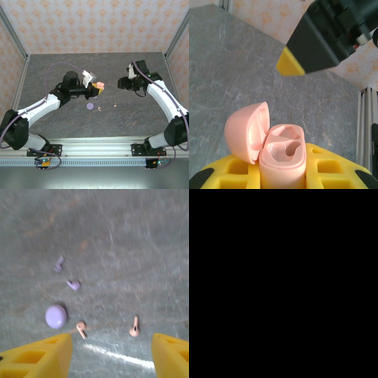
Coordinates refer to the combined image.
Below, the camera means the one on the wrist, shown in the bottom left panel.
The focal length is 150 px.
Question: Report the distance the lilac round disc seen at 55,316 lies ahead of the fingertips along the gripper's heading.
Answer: 18.5 cm.

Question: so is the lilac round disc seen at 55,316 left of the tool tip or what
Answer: Yes.

